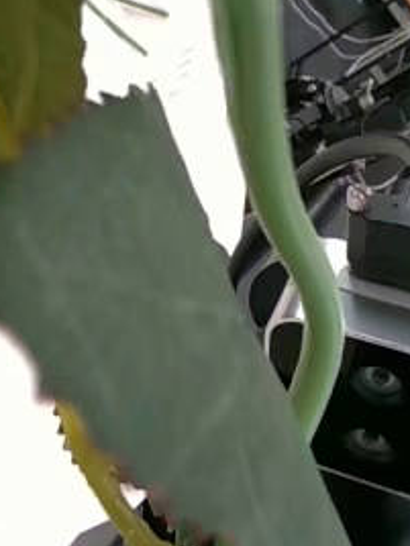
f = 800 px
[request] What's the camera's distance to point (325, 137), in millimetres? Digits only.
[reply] 977
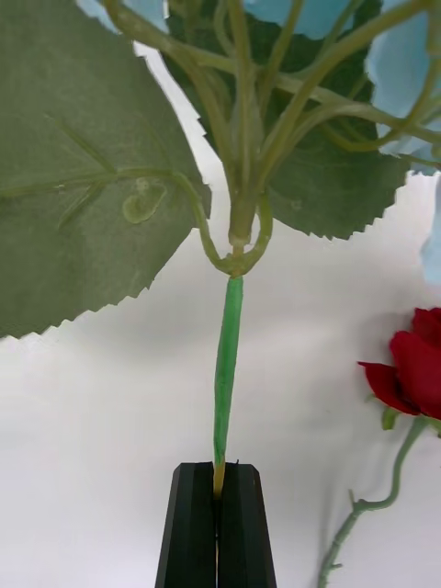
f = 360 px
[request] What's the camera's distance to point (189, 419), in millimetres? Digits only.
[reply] 240
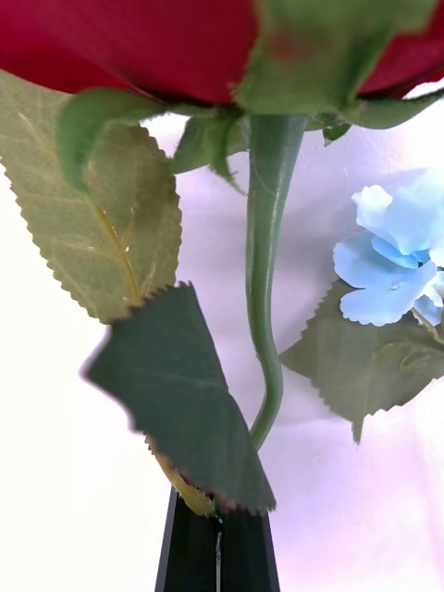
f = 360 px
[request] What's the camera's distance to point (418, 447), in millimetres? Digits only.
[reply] 192
